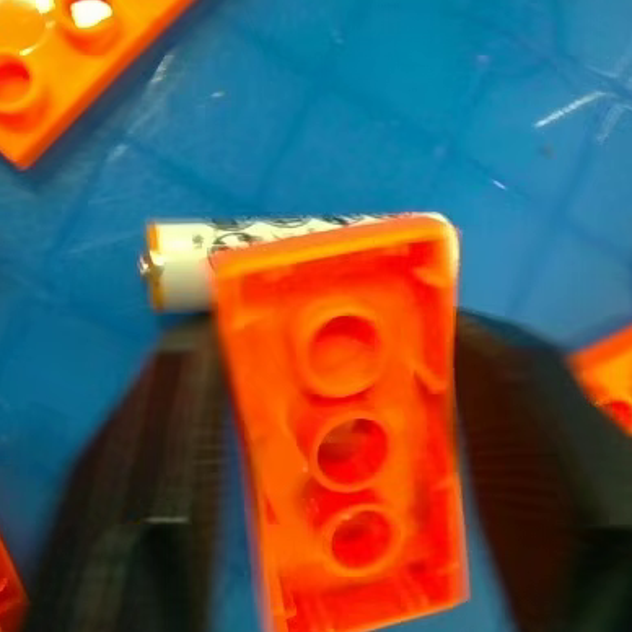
the tilted orange brick actual length: 0.058m
the tilted orange brick est. width: 0.030m
range the tilted orange brick to the battery: 0.034m
camera depth of the tilted orange brick: 0.090m
